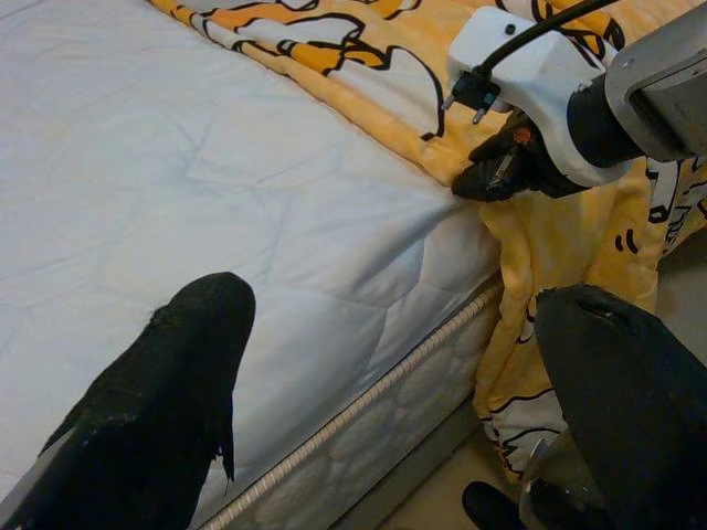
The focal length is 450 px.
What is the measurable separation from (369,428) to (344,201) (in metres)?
0.18

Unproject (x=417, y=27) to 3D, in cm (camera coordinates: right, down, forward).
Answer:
(5.6, -23.0, 42.7)

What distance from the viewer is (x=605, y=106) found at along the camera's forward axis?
0.23 metres

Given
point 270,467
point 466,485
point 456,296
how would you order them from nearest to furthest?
point 270,467 < point 456,296 < point 466,485

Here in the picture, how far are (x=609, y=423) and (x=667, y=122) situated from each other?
192 mm

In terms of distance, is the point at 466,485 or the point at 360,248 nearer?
the point at 360,248

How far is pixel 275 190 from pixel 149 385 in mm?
290

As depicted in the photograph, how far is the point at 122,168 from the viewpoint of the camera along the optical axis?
363 millimetres

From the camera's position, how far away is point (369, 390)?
0.35m

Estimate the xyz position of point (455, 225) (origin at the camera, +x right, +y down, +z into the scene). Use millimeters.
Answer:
(74, -32, 342)

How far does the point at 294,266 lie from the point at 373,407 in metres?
0.13

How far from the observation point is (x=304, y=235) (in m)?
0.32

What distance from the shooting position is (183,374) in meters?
0.07

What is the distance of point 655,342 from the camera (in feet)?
0.23

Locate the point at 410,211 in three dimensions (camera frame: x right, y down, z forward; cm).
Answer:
(3.7, -4.0, 32.1)

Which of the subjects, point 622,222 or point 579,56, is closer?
point 579,56

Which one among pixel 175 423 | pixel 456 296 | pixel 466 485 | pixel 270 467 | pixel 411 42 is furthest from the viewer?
pixel 466 485

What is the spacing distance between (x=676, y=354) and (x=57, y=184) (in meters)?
0.41

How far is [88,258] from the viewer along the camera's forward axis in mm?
309

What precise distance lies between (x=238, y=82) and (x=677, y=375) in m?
0.44

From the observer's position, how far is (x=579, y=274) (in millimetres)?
410

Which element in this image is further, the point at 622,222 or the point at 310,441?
the point at 622,222

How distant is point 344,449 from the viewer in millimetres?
356
